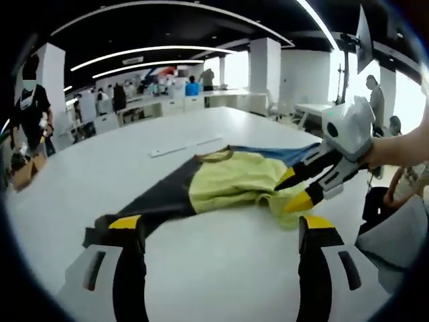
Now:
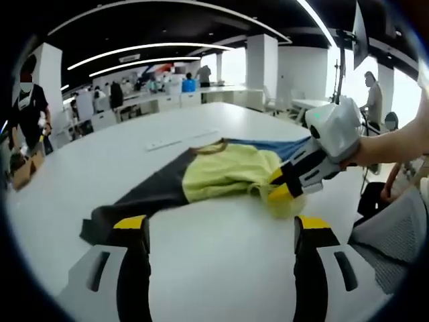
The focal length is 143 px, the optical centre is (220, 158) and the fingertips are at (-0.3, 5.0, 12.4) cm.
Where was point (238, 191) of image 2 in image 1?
[247, 201]
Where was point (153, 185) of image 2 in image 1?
[158, 194]
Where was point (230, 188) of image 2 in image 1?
[239, 199]
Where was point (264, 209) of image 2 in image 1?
[272, 220]
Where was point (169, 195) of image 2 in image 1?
[175, 205]
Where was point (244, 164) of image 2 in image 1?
[251, 173]
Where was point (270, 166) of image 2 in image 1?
[277, 174]
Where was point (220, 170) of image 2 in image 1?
[227, 180]
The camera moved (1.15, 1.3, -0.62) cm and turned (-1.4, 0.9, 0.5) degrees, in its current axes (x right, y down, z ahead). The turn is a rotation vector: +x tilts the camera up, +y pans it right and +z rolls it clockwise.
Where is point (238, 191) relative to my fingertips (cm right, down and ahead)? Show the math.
In image 1: (247, 201)
Lens distortion: small
Corrected for the turn = (247, 201) rotated by (1.4, -0.9, -0.5) degrees = (245, 197)
Parallax in x = 245 - 238 = 7 px, too small to triangulate
Estimated depth: about 29.0 cm
Right of the camera: about 3.9 cm
Down from the camera: about 6.9 cm
Offset = (right, down, depth) - fingertips = (3.9, 6.9, 29.0) - (-0.3, 5.0, 12.4) = (4.2, 1.9, 16.6) cm
Between the fingers? no
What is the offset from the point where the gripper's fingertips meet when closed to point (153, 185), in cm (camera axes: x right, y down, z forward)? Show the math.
In image 1: (158, 194)
Lens distortion: small
Corrected for the turn = (158, 194) rotated by (1.4, -0.9, -0.5) degrees = (156, 191)
Parallax in y = 191 - 185 = 6 px, too small to triangulate
Estimated depth: about 29.6 cm
Right of the camera: about -15.2 cm
Down from the camera: about 6.2 cm
Offset = (right, down, depth) - fingertips = (-15.2, 6.2, 29.6) - (-0.3, 5.0, 12.4) = (-14.9, 1.2, 17.2) cm
Between the fingers? no
